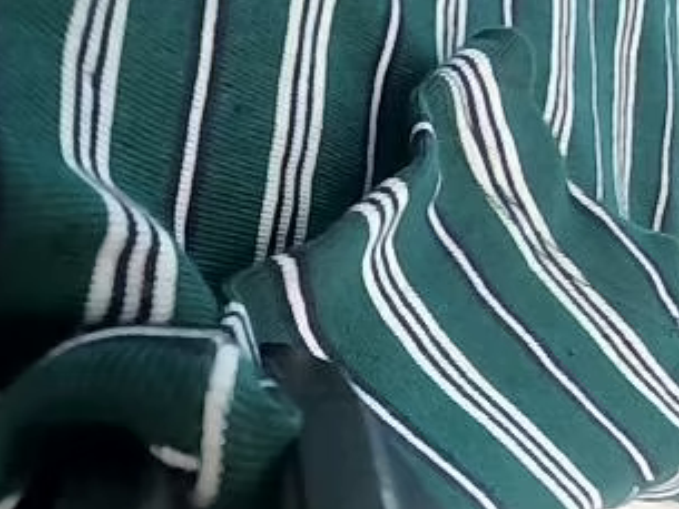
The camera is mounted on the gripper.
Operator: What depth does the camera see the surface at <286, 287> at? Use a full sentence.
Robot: From where the picture was taken, the surface at <286, 287> is about 11.3 cm away.
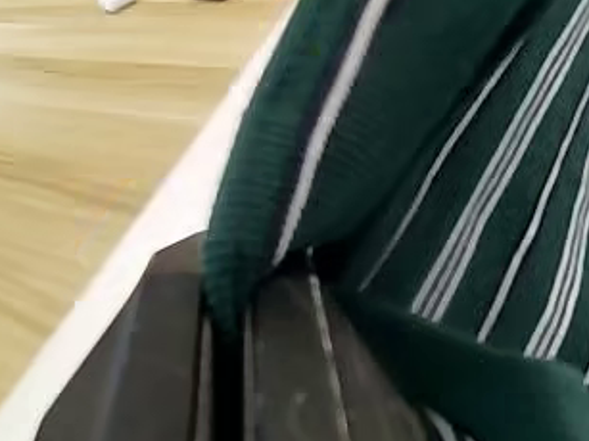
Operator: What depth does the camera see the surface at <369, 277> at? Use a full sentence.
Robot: From where the picture was taken, the surface at <369, 277> is about 9.6 cm away.
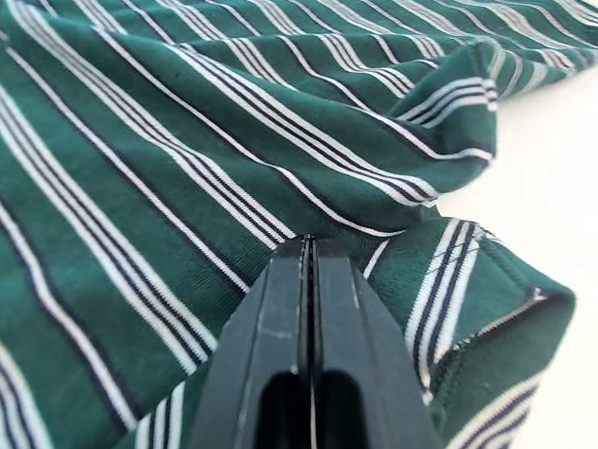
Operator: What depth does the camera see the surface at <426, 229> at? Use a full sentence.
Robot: From where the picture was taken, the surface at <426, 229> is about 9.8 cm away.
